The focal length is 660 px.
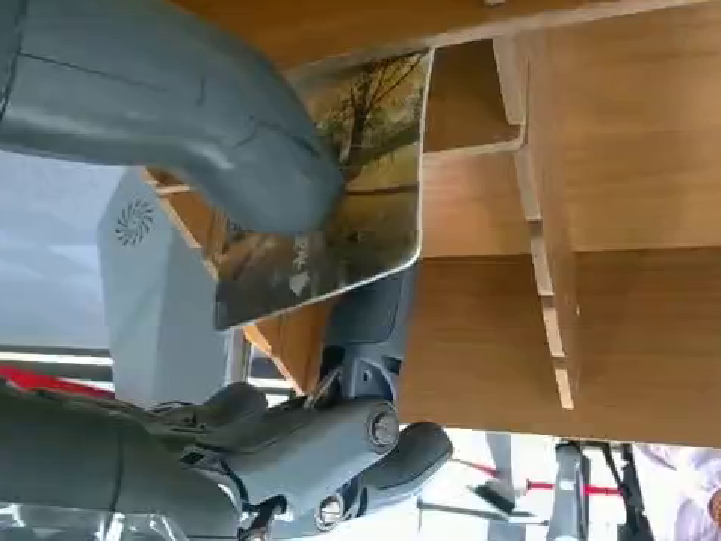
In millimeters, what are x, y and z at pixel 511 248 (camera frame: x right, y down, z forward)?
(52, -8, 231)

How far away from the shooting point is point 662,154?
0.19 meters

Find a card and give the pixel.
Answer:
(378, 163)

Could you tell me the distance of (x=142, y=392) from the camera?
110.3cm

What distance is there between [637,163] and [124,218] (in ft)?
3.89

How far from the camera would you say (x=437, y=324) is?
9.28 inches

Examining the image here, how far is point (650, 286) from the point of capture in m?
0.21

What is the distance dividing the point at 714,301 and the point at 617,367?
3.5cm

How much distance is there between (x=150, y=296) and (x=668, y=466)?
0.85m

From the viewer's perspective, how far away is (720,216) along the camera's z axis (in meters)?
0.20

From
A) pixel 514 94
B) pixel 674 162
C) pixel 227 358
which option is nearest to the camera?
pixel 514 94

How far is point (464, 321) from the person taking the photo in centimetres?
23.2

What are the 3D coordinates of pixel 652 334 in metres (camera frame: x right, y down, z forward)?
(0.090, 0.020, 0.209)

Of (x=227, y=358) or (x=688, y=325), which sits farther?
(x=227, y=358)

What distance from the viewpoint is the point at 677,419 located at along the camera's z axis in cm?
19.8

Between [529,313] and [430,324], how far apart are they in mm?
35

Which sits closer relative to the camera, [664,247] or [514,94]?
[514,94]

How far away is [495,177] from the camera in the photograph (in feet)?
0.68
